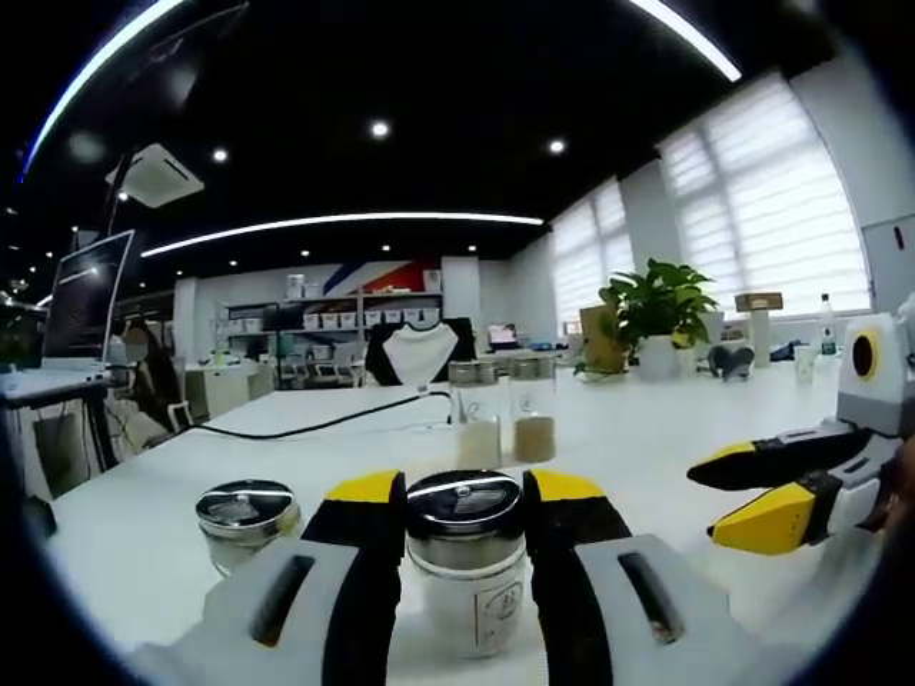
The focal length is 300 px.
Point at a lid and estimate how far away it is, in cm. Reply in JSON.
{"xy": [462, 372], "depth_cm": 30.7}
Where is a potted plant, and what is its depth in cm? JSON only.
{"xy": [659, 306], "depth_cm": 72.2}
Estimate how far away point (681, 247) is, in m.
2.078
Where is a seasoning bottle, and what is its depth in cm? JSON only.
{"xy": [532, 372], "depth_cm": 32.4}
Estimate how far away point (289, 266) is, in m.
4.824
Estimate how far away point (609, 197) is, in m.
2.914
